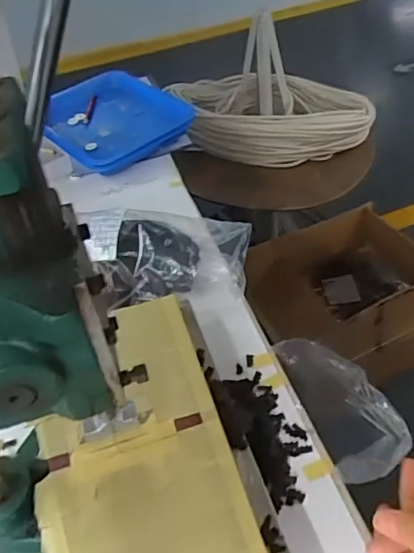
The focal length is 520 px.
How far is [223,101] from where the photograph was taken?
1.654 metres

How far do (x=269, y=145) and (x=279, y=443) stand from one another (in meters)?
1.064

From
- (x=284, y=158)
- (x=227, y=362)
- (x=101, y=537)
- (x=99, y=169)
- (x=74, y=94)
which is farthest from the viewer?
(x=284, y=158)

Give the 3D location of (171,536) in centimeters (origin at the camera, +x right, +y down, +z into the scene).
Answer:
(-2.7, 20.2, 42.4)

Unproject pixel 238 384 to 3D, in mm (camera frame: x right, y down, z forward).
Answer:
(34, 118, 586)

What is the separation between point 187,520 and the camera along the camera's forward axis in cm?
43.1

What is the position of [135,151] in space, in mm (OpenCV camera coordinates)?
(-126, -222, 915)

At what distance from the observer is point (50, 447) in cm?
49.1

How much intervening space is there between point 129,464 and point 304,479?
16.9cm

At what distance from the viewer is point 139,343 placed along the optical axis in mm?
540

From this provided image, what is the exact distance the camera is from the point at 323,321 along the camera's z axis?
150.3cm

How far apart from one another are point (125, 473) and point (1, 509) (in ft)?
0.372

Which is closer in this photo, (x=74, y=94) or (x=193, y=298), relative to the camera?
(x=193, y=298)

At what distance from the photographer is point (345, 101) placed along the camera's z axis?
1.467m

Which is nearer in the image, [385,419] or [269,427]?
[269,427]

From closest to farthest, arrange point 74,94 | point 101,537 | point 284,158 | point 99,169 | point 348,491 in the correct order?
point 101,537
point 348,491
point 99,169
point 74,94
point 284,158

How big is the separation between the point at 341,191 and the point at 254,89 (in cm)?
45.3

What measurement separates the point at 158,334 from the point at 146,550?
8.04 inches

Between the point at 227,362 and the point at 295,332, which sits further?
the point at 295,332

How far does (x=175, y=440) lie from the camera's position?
0.479 meters

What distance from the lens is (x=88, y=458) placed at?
47.8cm

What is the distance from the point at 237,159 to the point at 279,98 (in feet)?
0.818

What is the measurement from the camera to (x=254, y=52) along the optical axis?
1500 mm
